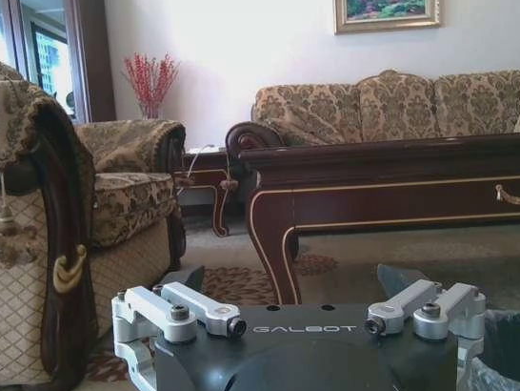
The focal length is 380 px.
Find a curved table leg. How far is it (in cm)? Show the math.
Pixel: (270, 212)
Edges: (256, 250), (294, 245)
Apparent span = √((294 - 256)² + (250 - 245)²) = 38 px
Actual span ≈ 9.7 cm
Depth = focal length · actual span / apparent span = 380 · 9.7 / 38 = 97.0 cm
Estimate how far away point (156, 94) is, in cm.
288.7
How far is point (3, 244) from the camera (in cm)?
63.3
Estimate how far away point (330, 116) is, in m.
2.641
